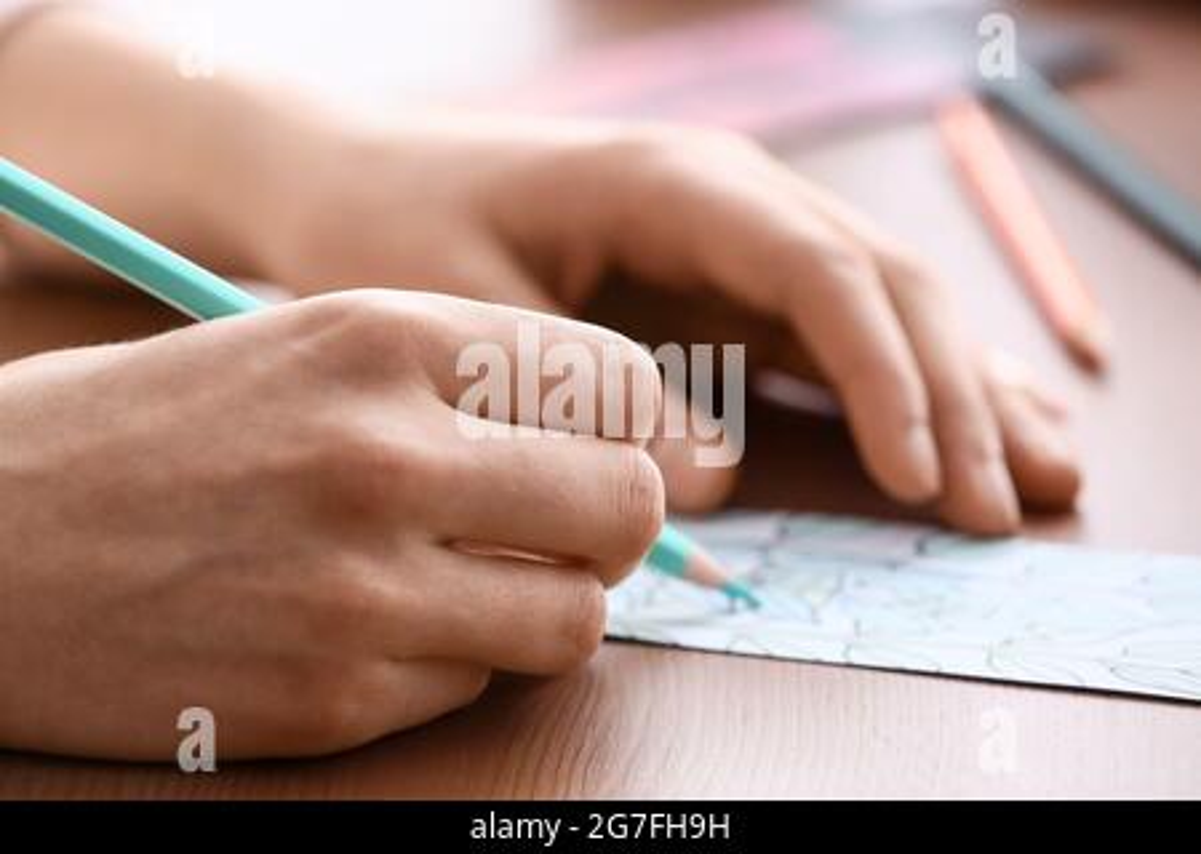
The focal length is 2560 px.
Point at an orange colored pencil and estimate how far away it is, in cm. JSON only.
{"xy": [1023, 230], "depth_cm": 71.0}
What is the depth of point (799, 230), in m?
0.593
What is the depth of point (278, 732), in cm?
47.6
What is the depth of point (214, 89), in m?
0.673
